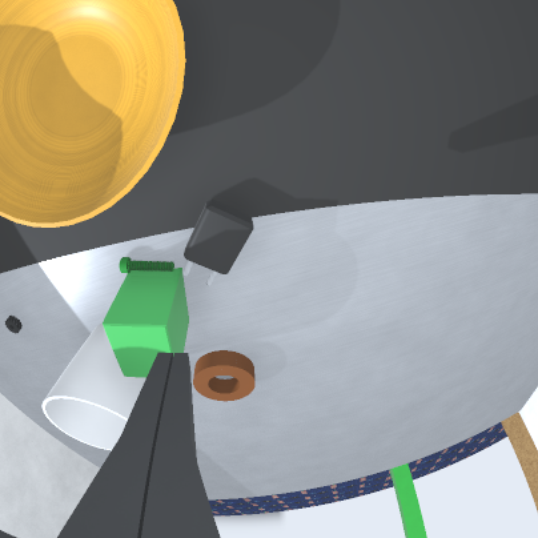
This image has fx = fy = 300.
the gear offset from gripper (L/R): Left: 20.8 centimetres.
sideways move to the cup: Left: 6.9 centimetres.
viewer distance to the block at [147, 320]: 17.6 centimetres.
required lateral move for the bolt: Left.
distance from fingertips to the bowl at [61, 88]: 18.4 centimetres.
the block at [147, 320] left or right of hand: Left.
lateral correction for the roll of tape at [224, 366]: Right.
